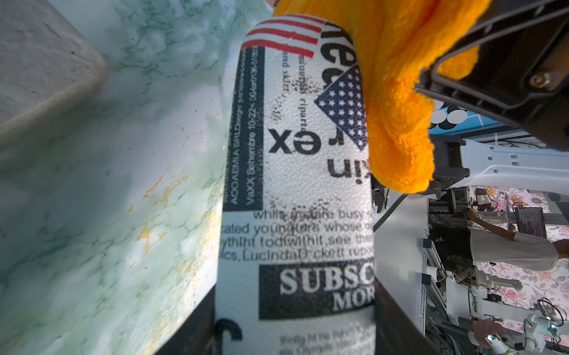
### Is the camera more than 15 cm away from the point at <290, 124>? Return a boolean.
false

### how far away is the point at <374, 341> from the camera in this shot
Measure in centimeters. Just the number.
6.9

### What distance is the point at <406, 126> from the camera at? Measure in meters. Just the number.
0.091

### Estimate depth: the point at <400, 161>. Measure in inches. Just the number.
4.2

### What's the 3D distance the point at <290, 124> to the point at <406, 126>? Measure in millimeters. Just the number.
55

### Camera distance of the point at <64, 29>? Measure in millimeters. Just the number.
99

